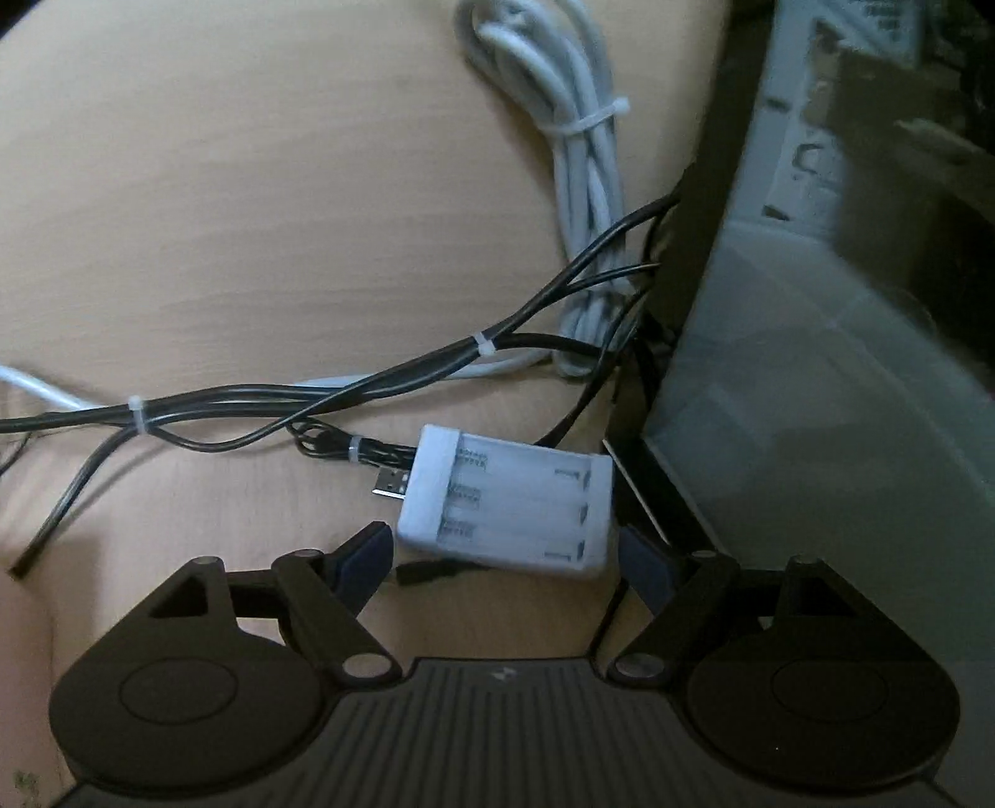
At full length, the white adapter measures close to 8 centimeters.
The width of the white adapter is 5 centimeters.
